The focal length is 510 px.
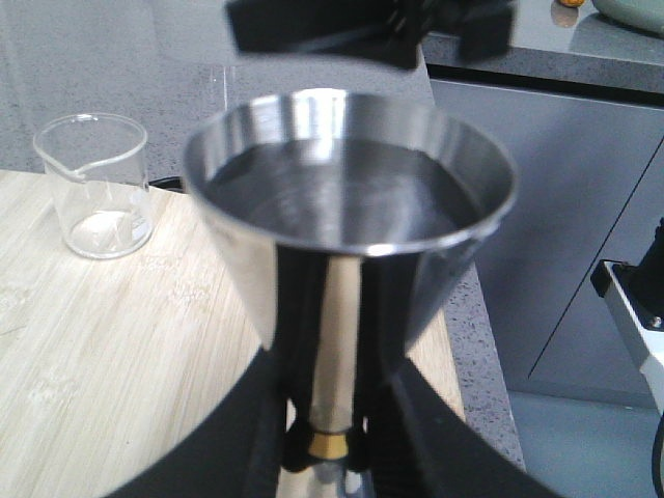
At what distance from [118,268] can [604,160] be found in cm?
77.2

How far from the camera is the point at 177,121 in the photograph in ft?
1.43

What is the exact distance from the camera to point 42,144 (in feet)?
0.80

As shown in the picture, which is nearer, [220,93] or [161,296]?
[161,296]

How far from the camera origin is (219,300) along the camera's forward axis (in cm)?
25.6

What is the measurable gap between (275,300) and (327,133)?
37mm

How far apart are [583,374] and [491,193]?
1.24 meters

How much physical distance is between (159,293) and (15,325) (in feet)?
0.20

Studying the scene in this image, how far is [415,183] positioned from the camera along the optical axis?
91 millimetres

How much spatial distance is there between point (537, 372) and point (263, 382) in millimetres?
1207

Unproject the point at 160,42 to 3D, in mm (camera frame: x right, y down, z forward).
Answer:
(-192, -207, 573)

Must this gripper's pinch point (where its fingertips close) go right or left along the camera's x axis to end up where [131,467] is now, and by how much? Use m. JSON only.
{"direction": "left", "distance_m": 0.073}

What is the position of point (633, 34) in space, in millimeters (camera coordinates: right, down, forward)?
(480, -308, 824)

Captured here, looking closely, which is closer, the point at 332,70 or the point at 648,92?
the point at 332,70

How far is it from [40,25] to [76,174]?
0.44 m

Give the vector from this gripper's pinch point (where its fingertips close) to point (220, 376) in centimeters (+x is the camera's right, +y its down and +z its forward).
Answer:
(-4.8, 3.1, 10.5)

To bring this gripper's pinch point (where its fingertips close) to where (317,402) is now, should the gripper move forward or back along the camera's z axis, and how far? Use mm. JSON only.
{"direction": "back", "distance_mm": 27}

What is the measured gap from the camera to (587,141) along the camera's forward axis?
0.79 metres

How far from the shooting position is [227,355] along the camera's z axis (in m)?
0.23

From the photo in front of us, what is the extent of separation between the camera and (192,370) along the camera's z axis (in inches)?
8.73

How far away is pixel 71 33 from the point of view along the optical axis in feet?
1.84

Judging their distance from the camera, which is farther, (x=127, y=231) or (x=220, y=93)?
(x=220, y=93)

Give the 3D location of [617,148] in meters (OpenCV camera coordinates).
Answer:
(0.439, -0.122, 0.795)

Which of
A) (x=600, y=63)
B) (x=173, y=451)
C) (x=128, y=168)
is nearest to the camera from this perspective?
(x=173, y=451)

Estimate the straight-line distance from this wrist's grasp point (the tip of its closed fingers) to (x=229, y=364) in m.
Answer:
0.12

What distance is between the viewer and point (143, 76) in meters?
0.50

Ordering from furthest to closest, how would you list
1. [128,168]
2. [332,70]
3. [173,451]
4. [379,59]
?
[332,70], [128,168], [379,59], [173,451]
